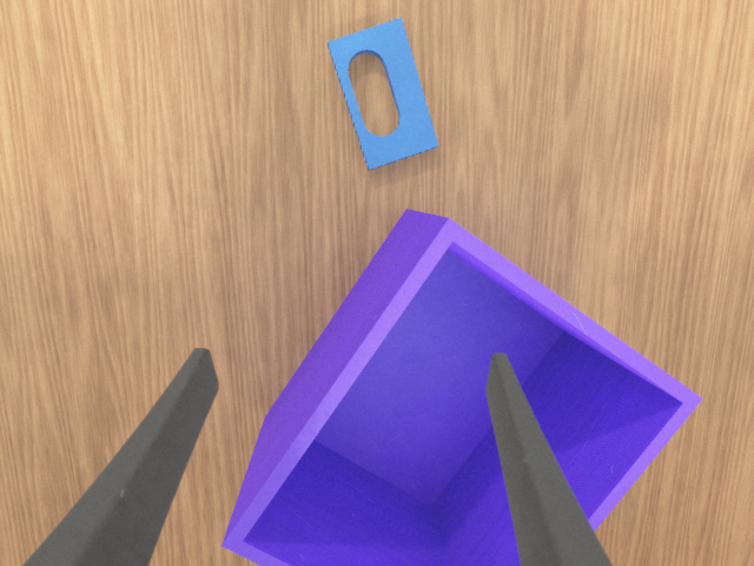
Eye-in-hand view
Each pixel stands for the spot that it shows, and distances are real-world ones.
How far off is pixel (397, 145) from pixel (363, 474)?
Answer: 12 inches
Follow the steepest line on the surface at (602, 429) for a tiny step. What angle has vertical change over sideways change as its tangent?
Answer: 90 degrees
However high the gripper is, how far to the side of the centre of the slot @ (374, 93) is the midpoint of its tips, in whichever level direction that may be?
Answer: 5 inches
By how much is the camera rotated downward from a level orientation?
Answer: 78 degrees
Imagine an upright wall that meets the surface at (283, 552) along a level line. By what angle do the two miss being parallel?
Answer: 0 degrees
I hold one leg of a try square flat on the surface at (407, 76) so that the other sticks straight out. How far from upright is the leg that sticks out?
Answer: 0 degrees
